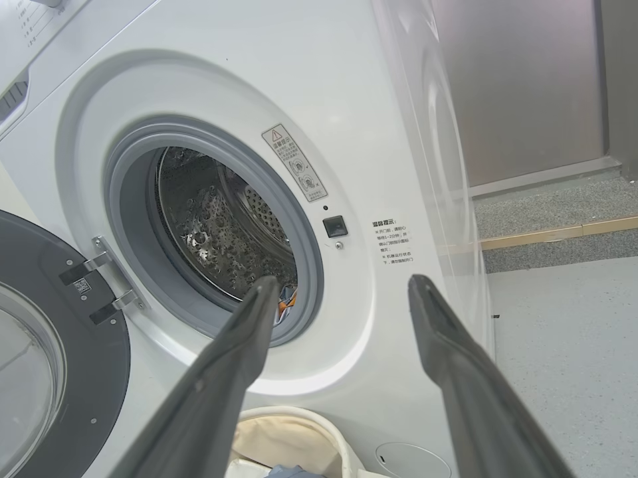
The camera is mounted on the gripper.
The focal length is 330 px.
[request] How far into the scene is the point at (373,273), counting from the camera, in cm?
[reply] The depth is 33.4 centimeters.
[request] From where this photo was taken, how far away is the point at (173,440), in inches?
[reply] The depth is 2.3 inches.
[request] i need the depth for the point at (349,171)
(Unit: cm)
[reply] It's about 29.5 centimeters away.
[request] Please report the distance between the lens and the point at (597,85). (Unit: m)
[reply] The point at (597,85) sits about 0.895 meters away.
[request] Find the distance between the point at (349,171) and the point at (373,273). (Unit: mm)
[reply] The distance is about 108 millimeters.
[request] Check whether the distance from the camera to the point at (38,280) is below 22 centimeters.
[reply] No.
